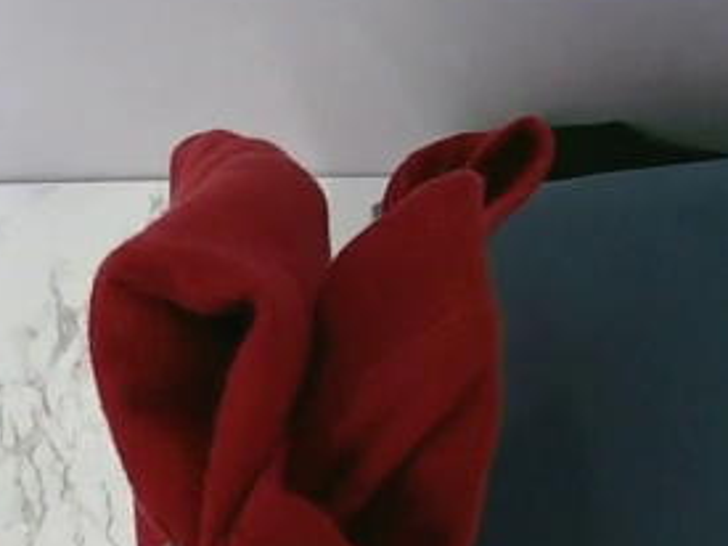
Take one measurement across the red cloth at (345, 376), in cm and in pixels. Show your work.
Physical size ≈ 5.2 cm
Opposite edges: (91, 325), (498, 407)
Apparent size = √((498 - 91)² + (407 - 325)²) = 415 px
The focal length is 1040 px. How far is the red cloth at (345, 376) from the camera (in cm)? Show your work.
Depth = focal length · physical size / apparent size = 1040 · 5.2 / 415 = 13.0 cm
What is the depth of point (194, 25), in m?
0.402
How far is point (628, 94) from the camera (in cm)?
39.9
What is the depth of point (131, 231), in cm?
55.5
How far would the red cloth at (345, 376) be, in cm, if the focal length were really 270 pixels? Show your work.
Depth = focal length · physical size / apparent size = 270 · 5.2 / 415 = 3.4 cm
